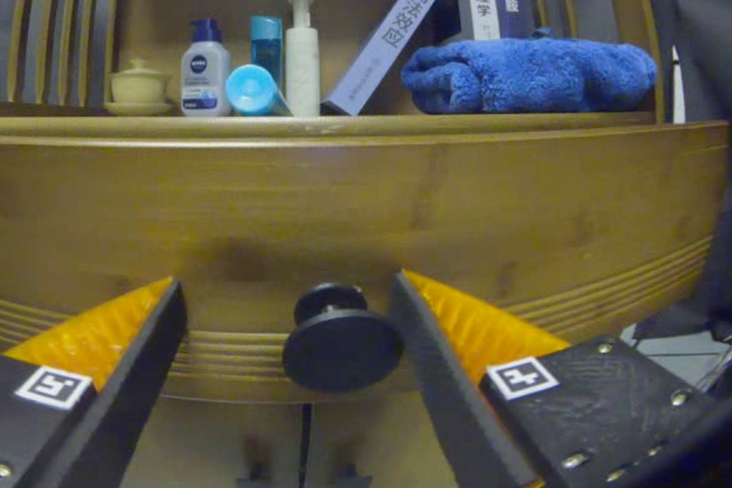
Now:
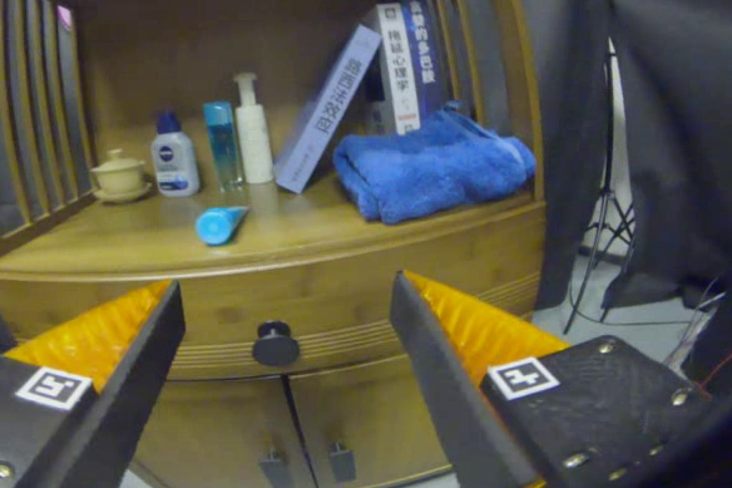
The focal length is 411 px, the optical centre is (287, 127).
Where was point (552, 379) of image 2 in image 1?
on the gripper
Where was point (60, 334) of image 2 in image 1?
on the gripper
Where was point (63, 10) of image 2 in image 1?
out of view
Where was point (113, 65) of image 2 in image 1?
out of view
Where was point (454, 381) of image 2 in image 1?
on the gripper
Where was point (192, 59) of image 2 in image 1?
out of view
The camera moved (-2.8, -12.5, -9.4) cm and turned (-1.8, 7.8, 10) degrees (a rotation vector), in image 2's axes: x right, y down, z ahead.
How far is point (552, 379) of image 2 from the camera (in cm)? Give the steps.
Match in image 1: it moves with the camera, so can't triangulate
Estimated depth ≈ 5.9 cm
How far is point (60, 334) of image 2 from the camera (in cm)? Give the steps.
Match in image 1: it moves with the camera, so can't triangulate
Estimated depth ≈ 9.3 cm
